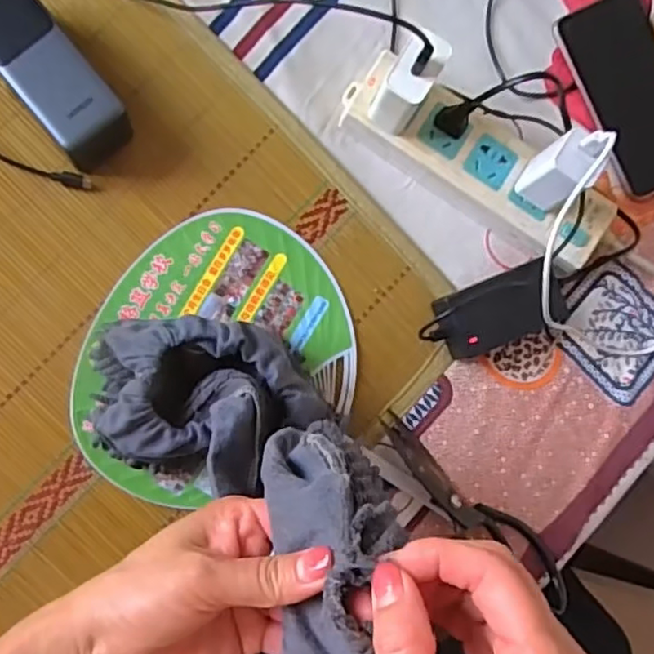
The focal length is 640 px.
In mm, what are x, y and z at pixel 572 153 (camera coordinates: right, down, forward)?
(165, -116, 465)

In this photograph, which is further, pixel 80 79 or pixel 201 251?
pixel 201 251

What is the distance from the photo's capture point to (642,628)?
0.876m

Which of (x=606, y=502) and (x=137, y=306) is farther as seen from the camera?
(x=606, y=502)

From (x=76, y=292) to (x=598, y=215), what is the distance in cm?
40.3

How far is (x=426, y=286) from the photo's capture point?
0.518 meters

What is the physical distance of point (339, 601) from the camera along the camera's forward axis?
233 millimetres

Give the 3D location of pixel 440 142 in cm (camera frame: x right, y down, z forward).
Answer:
(8.3, -13.8, 50.6)

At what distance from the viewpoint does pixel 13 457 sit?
0.447m

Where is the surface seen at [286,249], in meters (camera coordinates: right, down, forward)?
(-0.033, -0.059, 0.499)

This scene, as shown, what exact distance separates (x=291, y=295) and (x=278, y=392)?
0.312 feet

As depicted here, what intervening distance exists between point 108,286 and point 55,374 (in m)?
0.077

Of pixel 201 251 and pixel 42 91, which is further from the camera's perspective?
pixel 201 251

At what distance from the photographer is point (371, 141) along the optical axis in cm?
52.5

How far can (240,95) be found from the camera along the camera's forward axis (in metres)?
0.505

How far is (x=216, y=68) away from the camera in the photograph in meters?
0.503

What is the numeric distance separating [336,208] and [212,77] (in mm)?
138

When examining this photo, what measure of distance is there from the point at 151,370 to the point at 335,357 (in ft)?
0.496

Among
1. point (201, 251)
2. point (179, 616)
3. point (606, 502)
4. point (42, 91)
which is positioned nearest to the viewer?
point (179, 616)

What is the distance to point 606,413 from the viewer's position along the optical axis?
53.8cm

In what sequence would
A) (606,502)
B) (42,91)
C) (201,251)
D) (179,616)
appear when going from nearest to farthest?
(179,616), (42,91), (201,251), (606,502)

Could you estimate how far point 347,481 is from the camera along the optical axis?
265 millimetres

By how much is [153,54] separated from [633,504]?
30.56 inches
